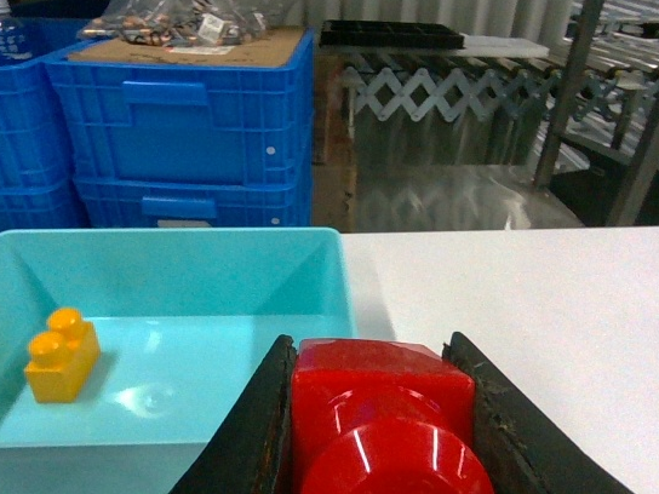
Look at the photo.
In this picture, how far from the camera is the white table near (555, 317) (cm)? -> 53.2 centimeters
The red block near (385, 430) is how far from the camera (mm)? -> 67 millimeters
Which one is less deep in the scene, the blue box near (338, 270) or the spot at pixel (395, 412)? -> The spot at pixel (395, 412)
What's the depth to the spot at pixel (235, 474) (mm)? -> 64 millimeters
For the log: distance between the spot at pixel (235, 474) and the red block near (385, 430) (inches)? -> 0.8 inches
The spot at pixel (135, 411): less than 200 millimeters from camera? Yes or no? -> No
